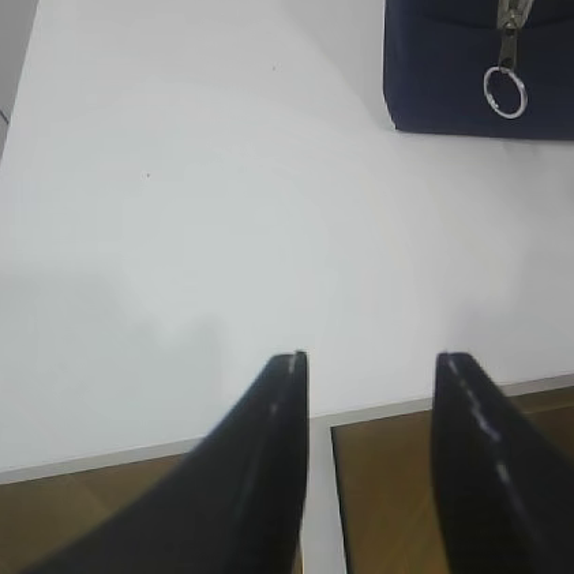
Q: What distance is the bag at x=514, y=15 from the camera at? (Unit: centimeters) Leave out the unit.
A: 35.2
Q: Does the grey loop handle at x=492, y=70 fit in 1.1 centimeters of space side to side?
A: no
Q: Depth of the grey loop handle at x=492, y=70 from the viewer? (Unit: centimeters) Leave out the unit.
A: 38.1
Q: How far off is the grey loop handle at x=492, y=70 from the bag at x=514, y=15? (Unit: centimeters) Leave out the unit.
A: 3.6
